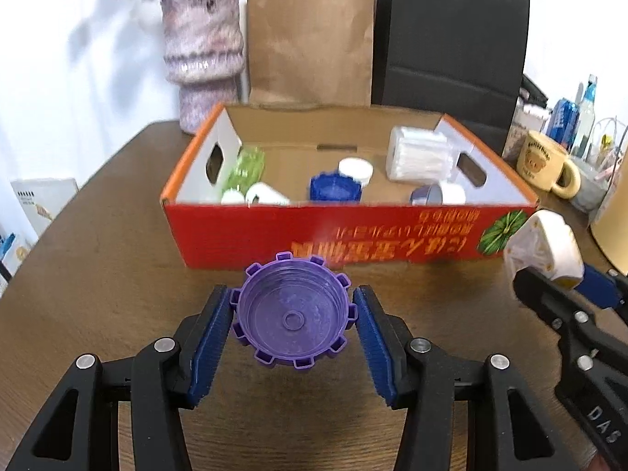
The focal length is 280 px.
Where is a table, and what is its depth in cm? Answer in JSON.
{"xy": [111, 211], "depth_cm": 28.0}
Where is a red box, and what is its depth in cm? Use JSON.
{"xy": [340, 238], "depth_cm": 20.0}
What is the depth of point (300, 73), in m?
0.405
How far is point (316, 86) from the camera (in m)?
0.411
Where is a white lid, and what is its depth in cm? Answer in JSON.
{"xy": [356, 170], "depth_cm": 31.9}
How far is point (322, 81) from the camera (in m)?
0.406
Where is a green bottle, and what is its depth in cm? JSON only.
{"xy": [248, 167], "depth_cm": 29.5}
